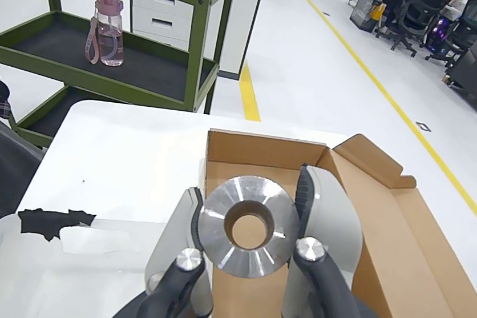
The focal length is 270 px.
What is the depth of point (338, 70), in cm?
252.7
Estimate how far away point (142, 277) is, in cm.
33.5
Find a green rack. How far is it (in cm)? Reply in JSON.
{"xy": [161, 75], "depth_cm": 95.7}
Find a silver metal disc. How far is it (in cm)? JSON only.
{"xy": [244, 194], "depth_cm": 11.5}
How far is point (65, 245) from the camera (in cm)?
28.5
